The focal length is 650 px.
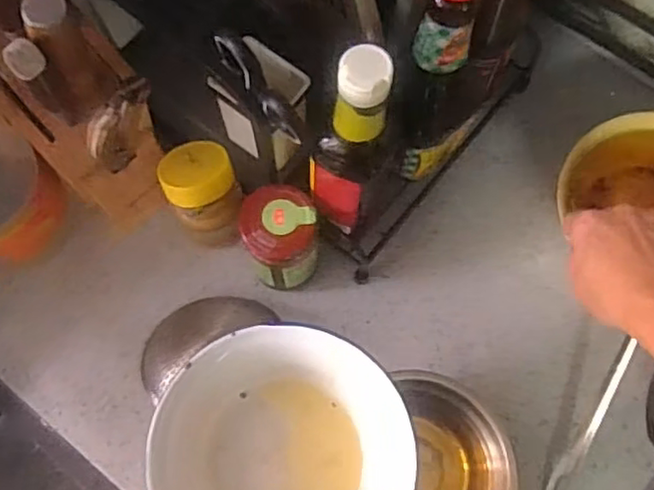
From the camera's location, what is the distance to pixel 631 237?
0.464 metres

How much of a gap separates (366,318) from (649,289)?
10.74 inches

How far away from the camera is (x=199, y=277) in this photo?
0.655m

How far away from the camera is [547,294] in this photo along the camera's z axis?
2.131ft

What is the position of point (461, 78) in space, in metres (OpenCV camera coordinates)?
(0.105, -0.131, 0.527)

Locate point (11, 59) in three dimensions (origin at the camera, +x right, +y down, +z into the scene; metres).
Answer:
(-0.175, -0.102, 0.358)

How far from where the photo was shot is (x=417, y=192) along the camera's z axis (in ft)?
2.048

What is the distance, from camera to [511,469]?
0.555m

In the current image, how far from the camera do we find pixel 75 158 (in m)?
0.535

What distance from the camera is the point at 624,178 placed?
67.6 cm

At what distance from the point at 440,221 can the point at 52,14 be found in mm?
422

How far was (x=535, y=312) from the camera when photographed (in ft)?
2.114

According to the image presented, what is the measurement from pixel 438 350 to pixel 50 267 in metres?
0.397

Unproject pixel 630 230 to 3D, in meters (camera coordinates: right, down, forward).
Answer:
(0.212, -0.008, 0.467)

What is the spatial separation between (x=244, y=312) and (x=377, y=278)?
138mm

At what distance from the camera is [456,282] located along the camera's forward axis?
65.0 cm

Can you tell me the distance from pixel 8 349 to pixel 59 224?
5.26 inches
